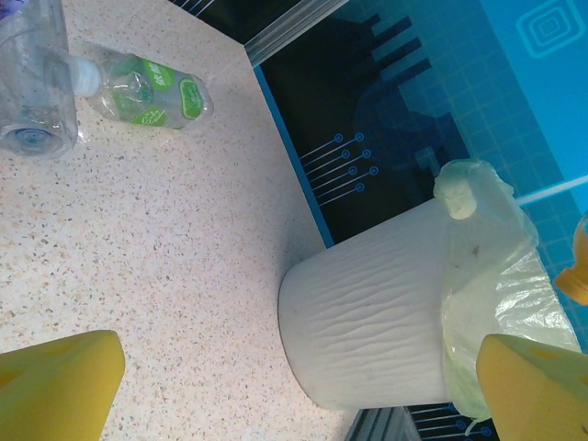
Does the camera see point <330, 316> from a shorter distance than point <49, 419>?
No.
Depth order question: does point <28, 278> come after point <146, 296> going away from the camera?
No.
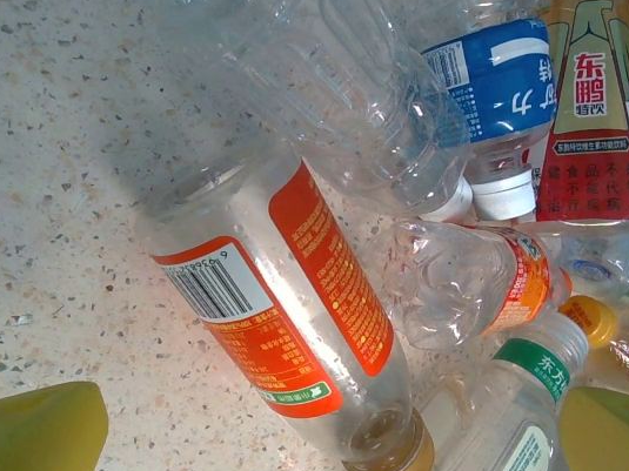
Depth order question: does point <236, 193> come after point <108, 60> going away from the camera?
No.
